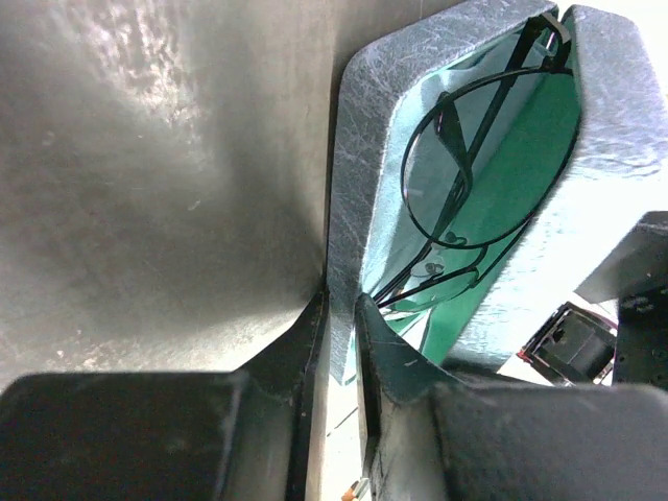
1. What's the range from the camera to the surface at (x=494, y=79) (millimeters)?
112 millimeters.
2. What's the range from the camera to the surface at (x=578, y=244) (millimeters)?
82 millimeters.
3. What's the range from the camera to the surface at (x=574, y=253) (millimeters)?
84 millimeters.
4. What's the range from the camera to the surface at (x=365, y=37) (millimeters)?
86 millimeters.
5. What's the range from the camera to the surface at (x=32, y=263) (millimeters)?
64 millimeters.
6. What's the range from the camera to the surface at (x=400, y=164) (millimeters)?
101 millimeters.
